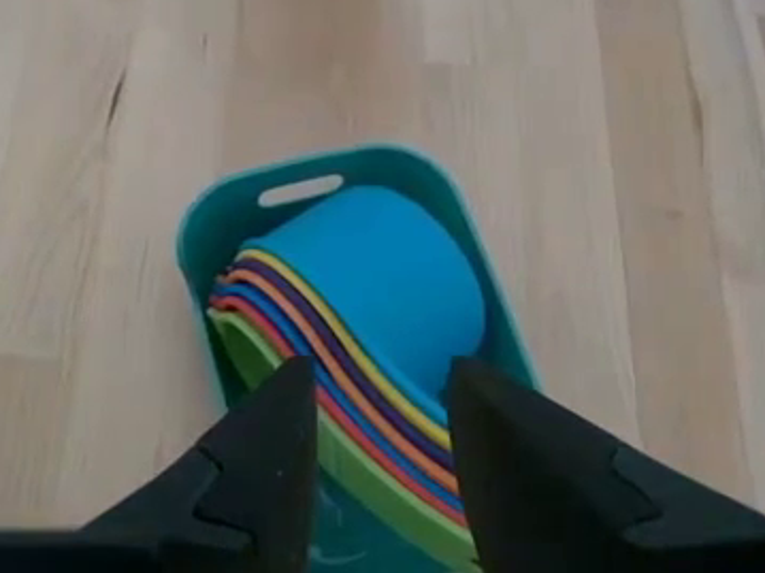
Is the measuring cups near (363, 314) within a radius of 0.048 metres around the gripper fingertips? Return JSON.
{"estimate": false}
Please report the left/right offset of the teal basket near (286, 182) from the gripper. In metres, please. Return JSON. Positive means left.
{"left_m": 0.026}
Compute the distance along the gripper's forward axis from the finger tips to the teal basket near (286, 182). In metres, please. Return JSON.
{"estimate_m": 0.155}
